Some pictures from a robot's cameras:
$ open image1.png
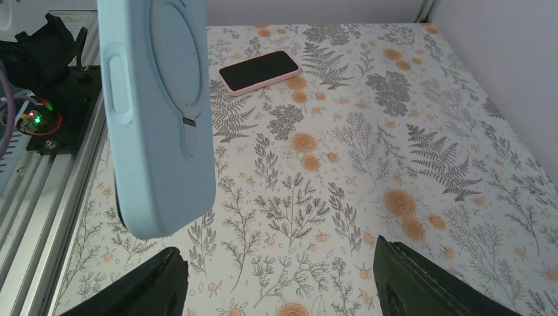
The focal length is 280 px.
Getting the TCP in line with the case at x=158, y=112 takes 47 mm left and 44 mm up.
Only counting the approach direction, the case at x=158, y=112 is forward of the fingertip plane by 27 mm.
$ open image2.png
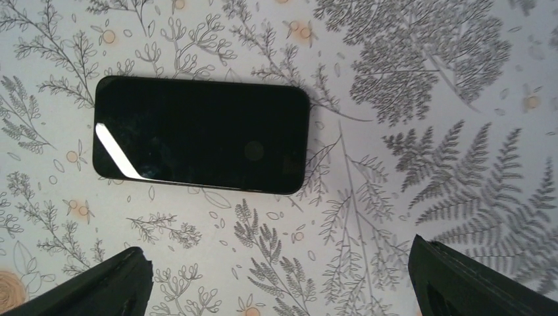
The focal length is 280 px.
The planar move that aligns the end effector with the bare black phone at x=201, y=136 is 58 mm left and 5 mm up.
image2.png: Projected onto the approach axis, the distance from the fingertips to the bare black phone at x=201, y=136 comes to 104 mm.
